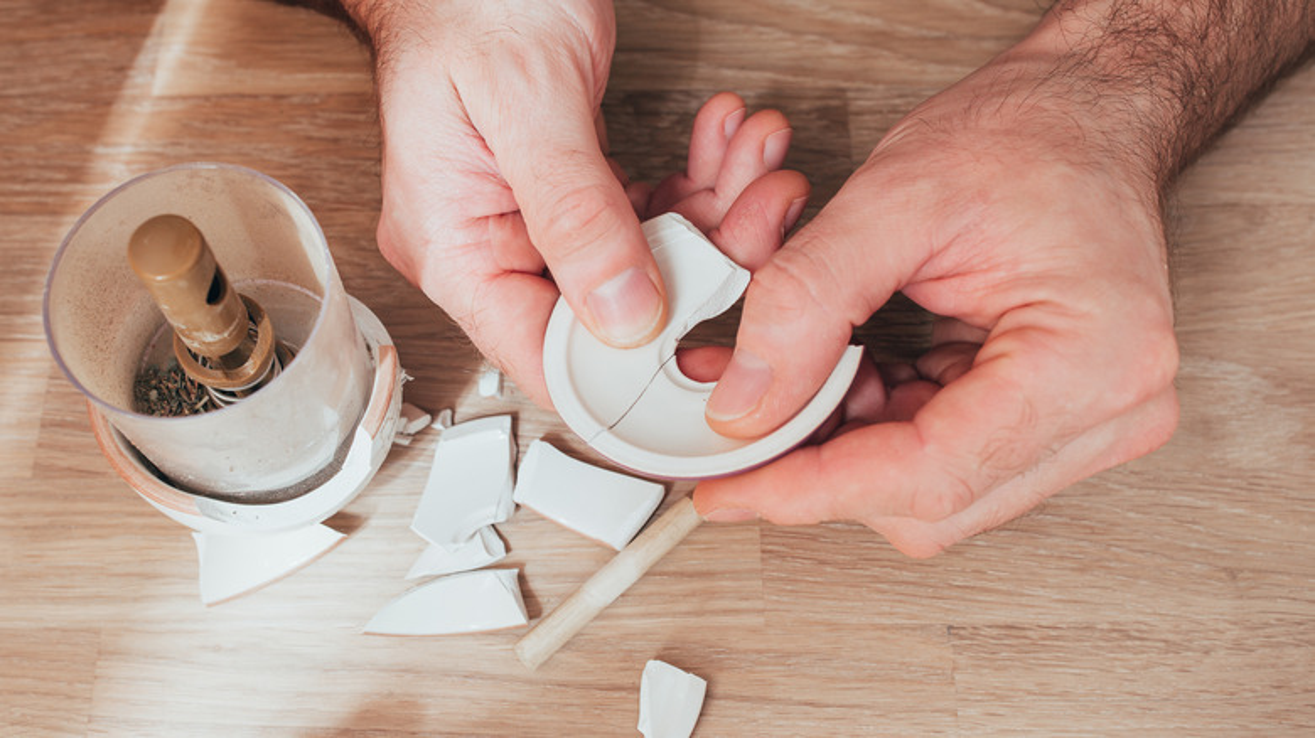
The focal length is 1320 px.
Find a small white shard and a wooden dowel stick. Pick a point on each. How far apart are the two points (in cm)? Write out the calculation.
Small white shard: at (456, 605), depth ≈ 38.3 cm
Wooden dowel stick: at (607, 583), depth ≈ 38.0 cm
Offset across the image ≈ 4.5 cm
Depth offset = 38.3 - 38.0 = 0.3 cm
Straight-line distance = √(offset across the image² + depth offset²) = √(4.5² + 0.3²) = 4.5 cm
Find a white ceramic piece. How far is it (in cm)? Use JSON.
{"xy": [654, 383], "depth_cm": 37.5}
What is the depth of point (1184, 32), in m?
0.423
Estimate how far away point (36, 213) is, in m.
0.438
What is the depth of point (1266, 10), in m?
0.438
